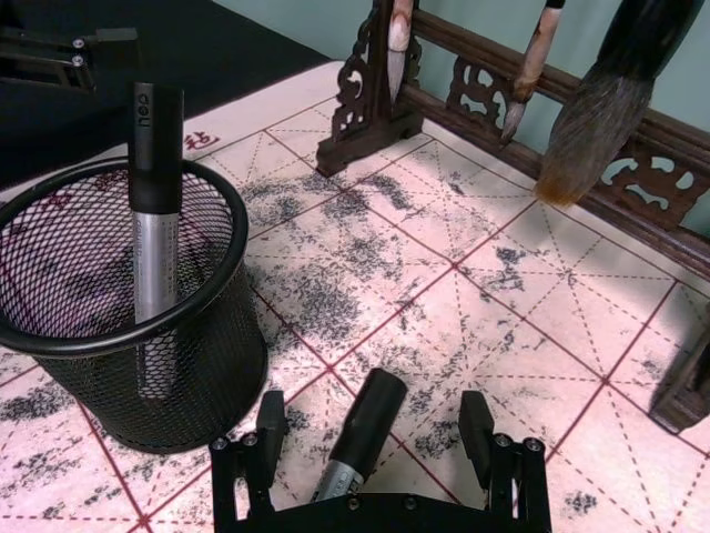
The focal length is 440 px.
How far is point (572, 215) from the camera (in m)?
0.30
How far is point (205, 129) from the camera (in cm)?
35.1
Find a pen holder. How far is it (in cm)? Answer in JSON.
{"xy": [68, 315], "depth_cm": 22.5}
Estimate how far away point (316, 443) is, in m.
0.20
